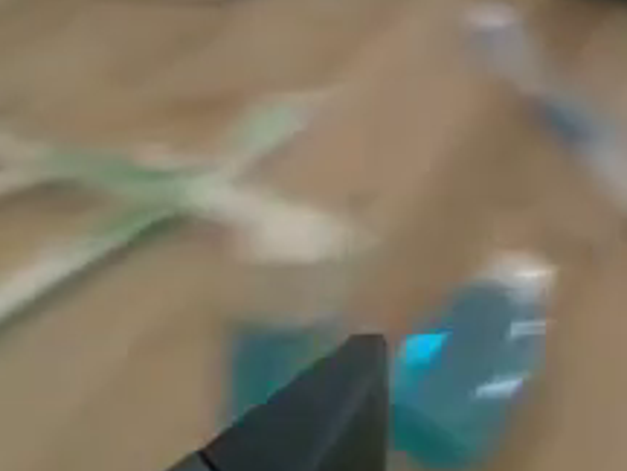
* **the spot at (161, 359) or the spot at (164, 27) nearer camera:** spot at (161, 359)
* **the spot at (71, 10) vs the spot at (248, 274) depth delta (metres):** 0.151
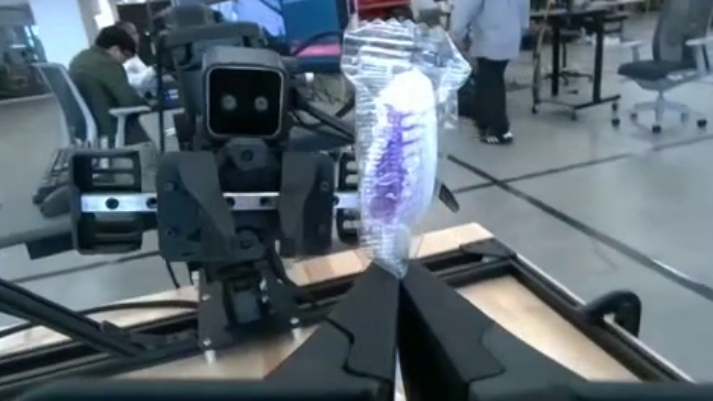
* **the spot at (87, 11) or the spot at (450, 173) nearer camera:** spot at (450, 173)
